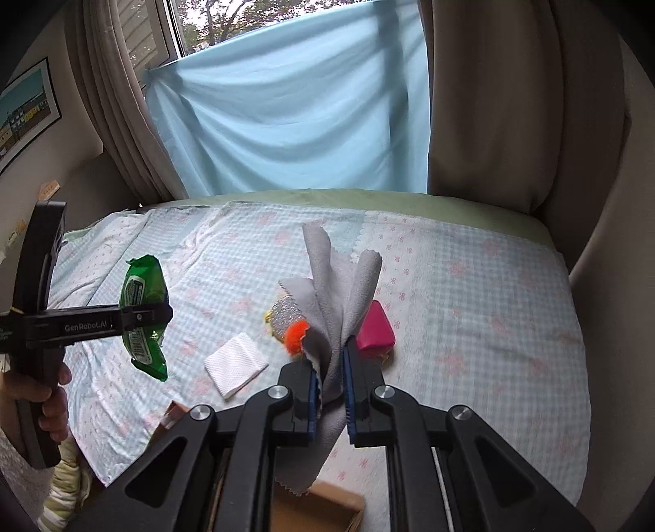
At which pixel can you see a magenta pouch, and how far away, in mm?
(375, 327), 391 mm

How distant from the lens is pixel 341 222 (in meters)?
0.631

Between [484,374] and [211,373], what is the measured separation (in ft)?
1.619

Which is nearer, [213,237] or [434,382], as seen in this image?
[434,382]

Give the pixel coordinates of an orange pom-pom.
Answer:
(296, 336)

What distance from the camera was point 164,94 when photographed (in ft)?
2.515

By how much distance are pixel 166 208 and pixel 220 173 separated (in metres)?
0.328

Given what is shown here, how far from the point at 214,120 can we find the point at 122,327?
1.088 meters

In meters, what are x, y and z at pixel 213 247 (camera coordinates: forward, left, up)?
(0.679, 0.333, 0.093)

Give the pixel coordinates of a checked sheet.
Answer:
(471, 287)

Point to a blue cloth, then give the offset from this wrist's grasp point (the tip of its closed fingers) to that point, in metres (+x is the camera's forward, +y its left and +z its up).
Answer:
(287,115), offset (0.663, 0.154, 0.655)

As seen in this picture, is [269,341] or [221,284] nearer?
[269,341]

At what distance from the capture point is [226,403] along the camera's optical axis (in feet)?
1.274

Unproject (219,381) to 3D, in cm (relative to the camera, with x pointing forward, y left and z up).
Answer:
(41.3, 20.4, -19.2)

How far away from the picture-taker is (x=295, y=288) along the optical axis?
131mm

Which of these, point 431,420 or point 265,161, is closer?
point 431,420

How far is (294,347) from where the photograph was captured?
0.380 m

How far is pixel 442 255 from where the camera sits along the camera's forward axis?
0.506m

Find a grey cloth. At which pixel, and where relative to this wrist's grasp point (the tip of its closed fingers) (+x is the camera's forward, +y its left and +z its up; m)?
[340,295], offset (-0.002, -0.005, 0.028)

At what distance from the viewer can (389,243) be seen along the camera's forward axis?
0.557 m

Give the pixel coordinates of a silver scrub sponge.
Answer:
[287,317]

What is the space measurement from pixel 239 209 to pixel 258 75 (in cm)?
53.7

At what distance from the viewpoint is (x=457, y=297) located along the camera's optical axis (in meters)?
0.435
